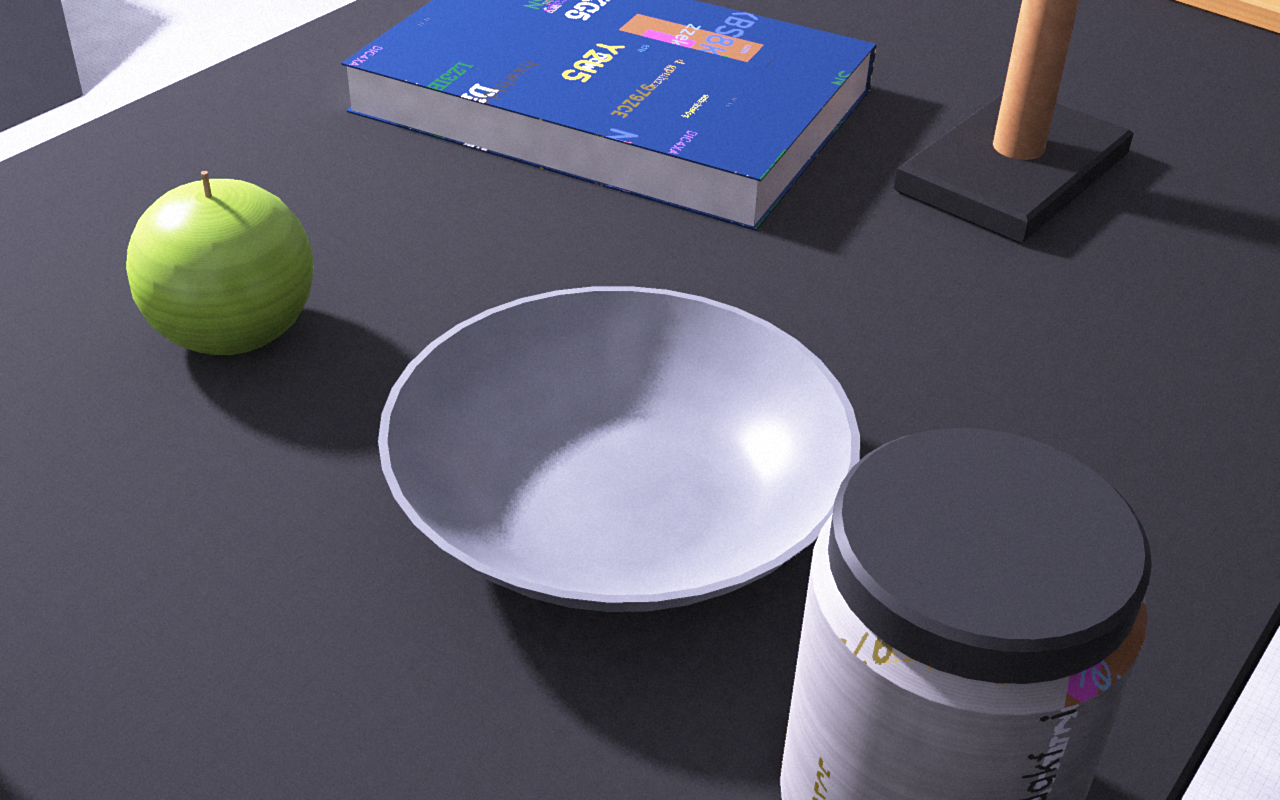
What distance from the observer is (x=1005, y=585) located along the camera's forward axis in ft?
1.131

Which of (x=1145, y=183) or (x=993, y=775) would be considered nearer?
(x=993, y=775)

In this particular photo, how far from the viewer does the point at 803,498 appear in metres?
0.505

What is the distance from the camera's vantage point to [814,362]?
53.3 centimetres

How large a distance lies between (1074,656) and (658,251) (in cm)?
35.0

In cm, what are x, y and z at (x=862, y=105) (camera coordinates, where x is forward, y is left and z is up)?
(75.8, -11.4, 15.0)

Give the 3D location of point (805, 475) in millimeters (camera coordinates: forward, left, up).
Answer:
(514, -57, -26)

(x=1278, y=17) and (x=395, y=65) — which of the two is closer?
(x=395, y=65)

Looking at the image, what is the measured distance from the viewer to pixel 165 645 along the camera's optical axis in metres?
0.471

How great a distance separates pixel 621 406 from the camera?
559 mm

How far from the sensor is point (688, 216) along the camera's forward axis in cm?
67.3

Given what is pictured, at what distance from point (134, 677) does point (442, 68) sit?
0.363 m

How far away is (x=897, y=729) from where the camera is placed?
355 mm

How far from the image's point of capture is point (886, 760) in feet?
1.192

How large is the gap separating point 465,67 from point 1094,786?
45.1cm

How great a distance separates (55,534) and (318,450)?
3.70 inches

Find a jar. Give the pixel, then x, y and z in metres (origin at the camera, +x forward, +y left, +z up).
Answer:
(965, 625), at (0.335, -0.073, -0.051)

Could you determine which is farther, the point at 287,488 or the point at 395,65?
the point at 395,65
